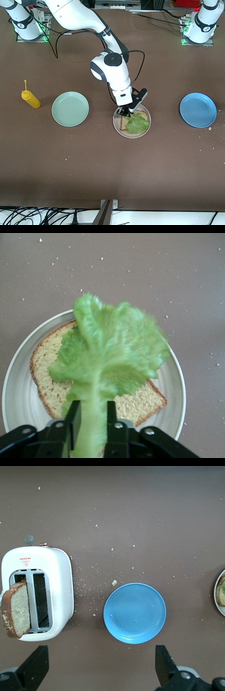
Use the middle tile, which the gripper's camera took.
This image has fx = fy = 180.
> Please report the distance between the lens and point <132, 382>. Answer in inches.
Roughly 7.3 in from the viewpoint.
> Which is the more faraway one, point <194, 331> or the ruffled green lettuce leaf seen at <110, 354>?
That would be point <194, 331>.
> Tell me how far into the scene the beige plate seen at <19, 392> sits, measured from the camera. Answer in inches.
The camera is 7.4 in from the beige plate seen at <19, 392>.
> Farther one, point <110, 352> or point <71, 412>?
That's point <110, 352>.
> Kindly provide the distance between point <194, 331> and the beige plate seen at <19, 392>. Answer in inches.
roughly 9.4 in
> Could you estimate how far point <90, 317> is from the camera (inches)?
Maybe 7.3 in.
